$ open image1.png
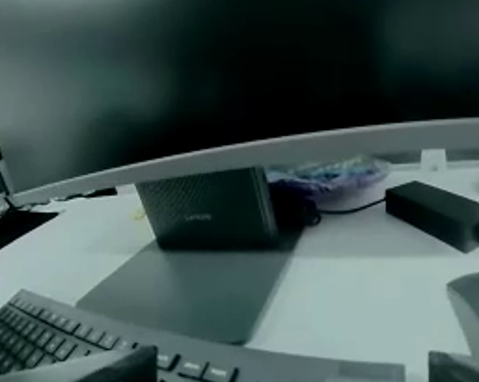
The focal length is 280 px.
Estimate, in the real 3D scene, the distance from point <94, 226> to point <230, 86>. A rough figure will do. approx. 21 inches
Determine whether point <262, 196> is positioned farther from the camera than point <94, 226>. no
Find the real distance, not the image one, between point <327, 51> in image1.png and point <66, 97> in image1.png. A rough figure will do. approx. 9 inches
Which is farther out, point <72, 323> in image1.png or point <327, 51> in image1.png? point <72, 323> in image1.png
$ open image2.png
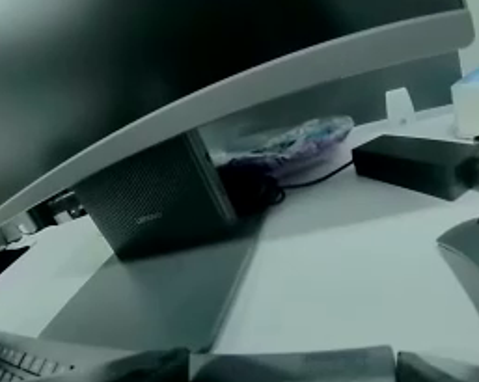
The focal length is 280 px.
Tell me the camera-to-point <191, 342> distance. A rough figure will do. approx. 6 inches
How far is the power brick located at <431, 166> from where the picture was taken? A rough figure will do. approx. 8 inches
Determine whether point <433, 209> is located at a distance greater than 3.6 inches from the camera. yes
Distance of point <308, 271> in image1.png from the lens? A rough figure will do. approx. 10 inches
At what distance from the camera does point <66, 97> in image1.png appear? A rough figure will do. approx. 10 inches
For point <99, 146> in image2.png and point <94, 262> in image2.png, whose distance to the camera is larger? point <94, 262> in image2.png
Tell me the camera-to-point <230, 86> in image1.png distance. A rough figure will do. approx. 7 inches
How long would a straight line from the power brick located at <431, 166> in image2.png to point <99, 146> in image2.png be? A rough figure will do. approx. 10 inches
